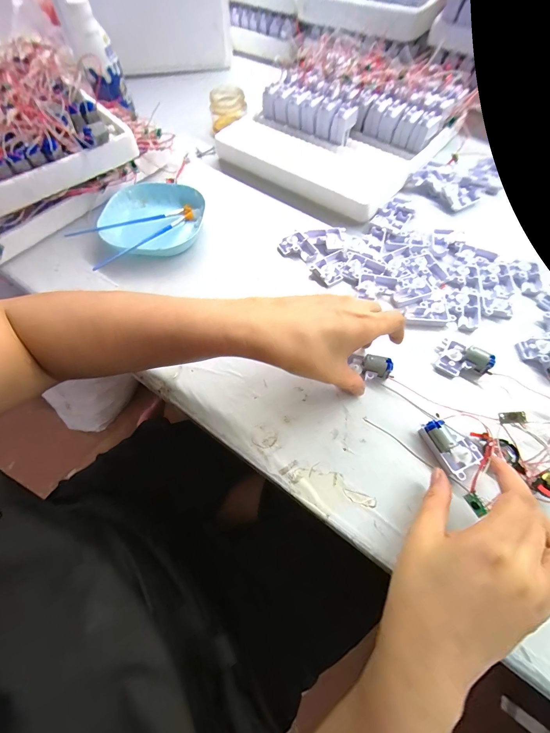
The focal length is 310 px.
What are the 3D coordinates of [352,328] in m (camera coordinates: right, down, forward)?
(0.060, -0.029, 0.235)

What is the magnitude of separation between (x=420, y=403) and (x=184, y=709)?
0.953 ft

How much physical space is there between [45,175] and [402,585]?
552 mm

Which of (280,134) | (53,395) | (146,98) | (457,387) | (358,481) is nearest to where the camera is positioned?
(358,481)

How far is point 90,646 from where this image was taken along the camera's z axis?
0.612 ft

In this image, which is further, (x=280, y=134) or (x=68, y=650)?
(x=280, y=134)

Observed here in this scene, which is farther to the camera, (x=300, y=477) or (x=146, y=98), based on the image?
(x=146, y=98)

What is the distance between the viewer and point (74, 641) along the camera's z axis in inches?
7.21

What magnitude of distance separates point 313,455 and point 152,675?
0.183 meters

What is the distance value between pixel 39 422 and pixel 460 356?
128.8 centimetres

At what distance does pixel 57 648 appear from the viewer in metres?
0.175

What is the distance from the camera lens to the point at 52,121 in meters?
0.368

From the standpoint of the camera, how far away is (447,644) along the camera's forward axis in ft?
0.574

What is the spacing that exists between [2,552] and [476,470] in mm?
349

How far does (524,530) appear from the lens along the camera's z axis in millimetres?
189

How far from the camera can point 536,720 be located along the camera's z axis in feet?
2.093

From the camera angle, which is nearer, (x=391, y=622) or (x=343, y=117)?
(x=391, y=622)

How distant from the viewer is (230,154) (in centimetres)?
49.0

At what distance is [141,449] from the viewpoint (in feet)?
1.528

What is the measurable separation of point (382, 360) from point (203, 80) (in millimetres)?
822

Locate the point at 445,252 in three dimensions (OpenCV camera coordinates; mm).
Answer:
(216, -145, 388)

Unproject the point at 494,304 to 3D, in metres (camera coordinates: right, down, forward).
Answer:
(0.248, -0.070, 0.345)

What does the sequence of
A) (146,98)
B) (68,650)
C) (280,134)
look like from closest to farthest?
(68,650), (280,134), (146,98)
